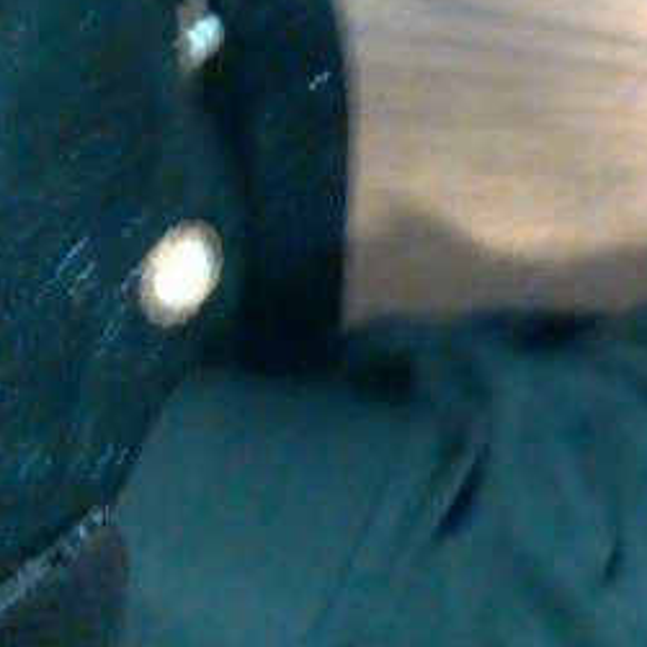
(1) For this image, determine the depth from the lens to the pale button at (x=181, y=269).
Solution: 22.3 cm, roughly.
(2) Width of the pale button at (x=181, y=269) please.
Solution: Around 1.9 cm across.
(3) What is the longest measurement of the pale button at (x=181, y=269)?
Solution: close to 2.8 cm
